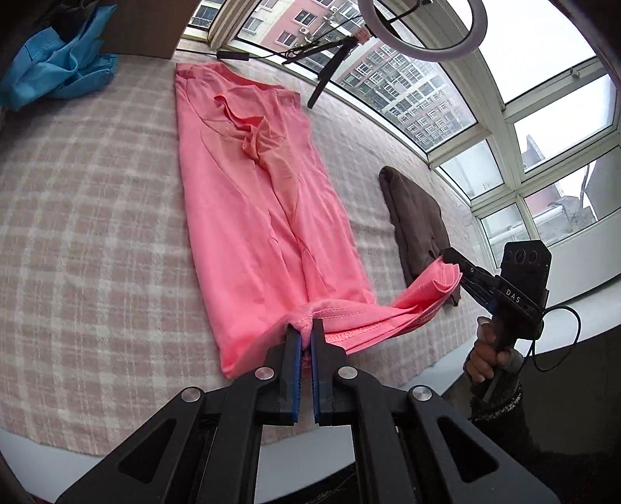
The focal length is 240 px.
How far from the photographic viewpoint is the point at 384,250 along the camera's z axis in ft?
1.305

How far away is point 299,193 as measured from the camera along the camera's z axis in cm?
29.0

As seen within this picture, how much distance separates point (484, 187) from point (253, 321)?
4.998 ft

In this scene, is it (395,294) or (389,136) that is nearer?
(395,294)

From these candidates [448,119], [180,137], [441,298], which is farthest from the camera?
[448,119]

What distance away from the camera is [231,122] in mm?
269

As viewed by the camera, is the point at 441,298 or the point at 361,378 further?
the point at 441,298

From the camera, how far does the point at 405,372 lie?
333 millimetres

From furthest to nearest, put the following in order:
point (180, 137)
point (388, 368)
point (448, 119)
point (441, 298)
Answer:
point (448, 119) > point (388, 368) > point (180, 137) > point (441, 298)

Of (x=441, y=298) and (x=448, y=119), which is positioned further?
(x=448, y=119)

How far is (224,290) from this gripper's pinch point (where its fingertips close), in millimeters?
101

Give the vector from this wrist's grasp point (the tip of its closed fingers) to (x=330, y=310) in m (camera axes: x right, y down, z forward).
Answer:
(0.015, -0.006, 0.009)

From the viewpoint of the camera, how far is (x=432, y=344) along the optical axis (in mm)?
409

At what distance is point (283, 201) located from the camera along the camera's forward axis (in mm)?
282

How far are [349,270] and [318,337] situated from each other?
202 mm

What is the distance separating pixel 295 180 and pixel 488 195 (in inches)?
57.64

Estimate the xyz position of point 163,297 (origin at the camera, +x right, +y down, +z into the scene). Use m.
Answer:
(-0.123, 0.030, 0.177)

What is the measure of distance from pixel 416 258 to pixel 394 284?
0.070 metres

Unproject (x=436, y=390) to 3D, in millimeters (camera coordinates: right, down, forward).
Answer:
(262, 258, 377)

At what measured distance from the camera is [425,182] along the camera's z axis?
28.62 inches

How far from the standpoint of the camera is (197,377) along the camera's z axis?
0.560 feet

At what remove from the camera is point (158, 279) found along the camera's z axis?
0.179m

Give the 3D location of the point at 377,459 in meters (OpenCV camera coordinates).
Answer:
(0.017, 0.048, 0.041)

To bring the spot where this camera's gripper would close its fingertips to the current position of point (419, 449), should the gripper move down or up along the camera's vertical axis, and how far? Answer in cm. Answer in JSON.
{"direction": "down", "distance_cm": 2.1}

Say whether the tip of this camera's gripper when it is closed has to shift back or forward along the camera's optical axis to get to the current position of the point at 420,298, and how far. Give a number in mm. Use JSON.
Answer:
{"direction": "forward", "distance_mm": 47}

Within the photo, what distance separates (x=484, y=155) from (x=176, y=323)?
51.06 inches

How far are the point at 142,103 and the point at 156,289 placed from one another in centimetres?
25.4
